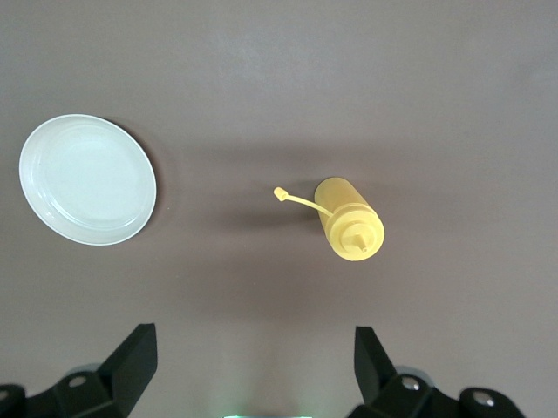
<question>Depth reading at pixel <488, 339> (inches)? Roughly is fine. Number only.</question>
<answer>24</answer>
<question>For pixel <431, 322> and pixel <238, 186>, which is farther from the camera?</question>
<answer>pixel <431, 322></answer>
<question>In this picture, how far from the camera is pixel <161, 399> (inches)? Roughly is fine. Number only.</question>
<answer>26</answer>
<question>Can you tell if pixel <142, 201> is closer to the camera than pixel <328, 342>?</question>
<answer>Yep</answer>
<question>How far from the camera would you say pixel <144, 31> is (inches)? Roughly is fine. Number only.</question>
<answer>18</answer>
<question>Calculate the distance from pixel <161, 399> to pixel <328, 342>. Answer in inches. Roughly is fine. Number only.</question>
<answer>14</answer>
